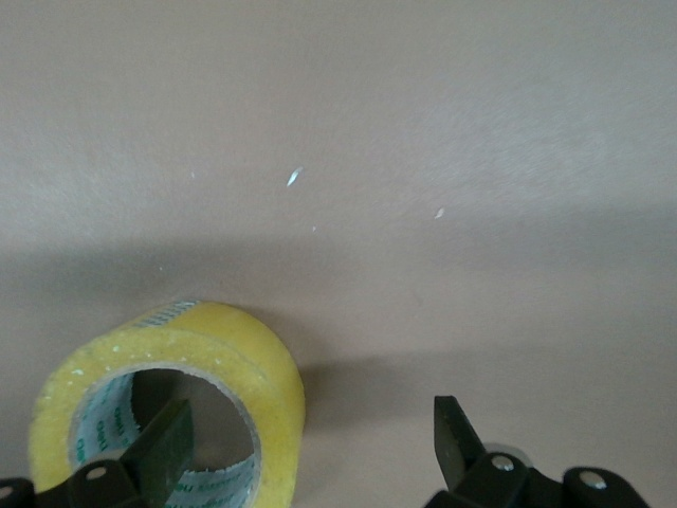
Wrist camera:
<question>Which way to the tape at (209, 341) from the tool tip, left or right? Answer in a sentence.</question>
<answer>Relative to the gripper, the tape at (209, 341) is on the left.</answer>
